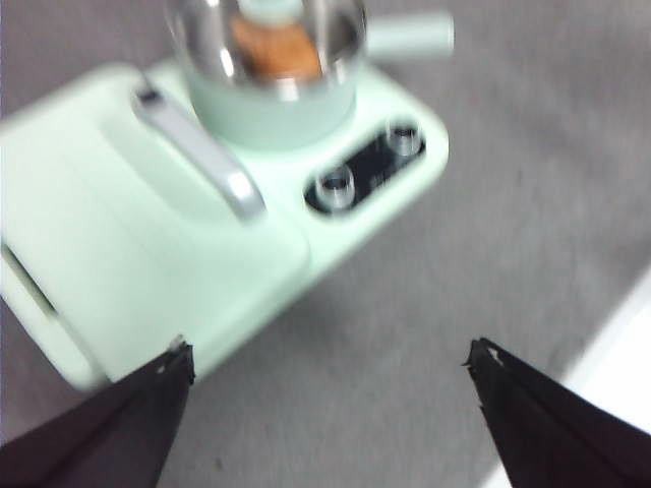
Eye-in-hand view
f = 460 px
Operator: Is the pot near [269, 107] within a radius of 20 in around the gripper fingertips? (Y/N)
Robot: Y
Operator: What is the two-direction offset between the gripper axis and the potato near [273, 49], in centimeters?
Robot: left: 4.9 cm and up: 8.8 cm
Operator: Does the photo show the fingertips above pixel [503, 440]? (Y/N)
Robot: Y
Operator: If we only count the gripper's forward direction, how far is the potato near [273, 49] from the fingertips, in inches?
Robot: 11.8 in
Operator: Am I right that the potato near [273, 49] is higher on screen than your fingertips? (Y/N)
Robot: Y
